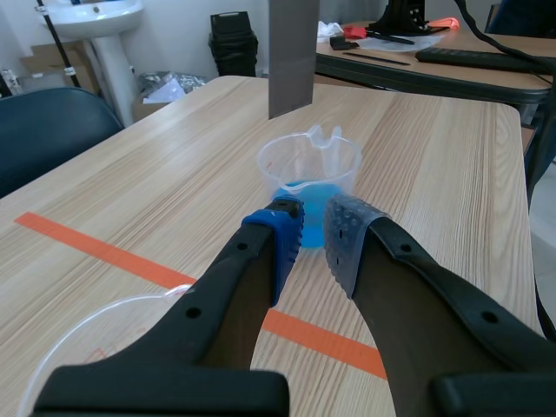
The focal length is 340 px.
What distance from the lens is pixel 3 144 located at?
519mm

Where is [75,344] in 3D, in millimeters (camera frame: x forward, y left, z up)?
(265, 161, -102)

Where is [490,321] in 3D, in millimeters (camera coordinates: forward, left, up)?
(75, -47, -24)

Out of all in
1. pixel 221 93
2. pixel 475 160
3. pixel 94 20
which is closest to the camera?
pixel 475 160

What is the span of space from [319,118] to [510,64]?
1.274 feet

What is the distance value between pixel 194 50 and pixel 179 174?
7.401ft

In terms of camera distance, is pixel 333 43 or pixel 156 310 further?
pixel 333 43

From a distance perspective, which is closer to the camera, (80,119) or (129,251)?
(129,251)

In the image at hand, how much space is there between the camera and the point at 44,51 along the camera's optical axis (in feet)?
6.880

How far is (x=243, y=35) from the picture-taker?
231.0 cm

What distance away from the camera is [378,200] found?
39.3 centimetres

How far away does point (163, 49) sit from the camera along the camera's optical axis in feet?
7.517

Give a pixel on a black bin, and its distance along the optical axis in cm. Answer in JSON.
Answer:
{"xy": [233, 39], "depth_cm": 228.3}

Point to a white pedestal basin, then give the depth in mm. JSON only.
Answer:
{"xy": [91, 17], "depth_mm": 1930}

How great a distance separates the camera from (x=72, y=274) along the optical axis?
0.331 metres

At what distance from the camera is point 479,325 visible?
0.072m

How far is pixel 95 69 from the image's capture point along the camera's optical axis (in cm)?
224.0

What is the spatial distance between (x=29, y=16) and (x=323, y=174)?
2585 millimetres

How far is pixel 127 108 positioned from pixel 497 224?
2.438m
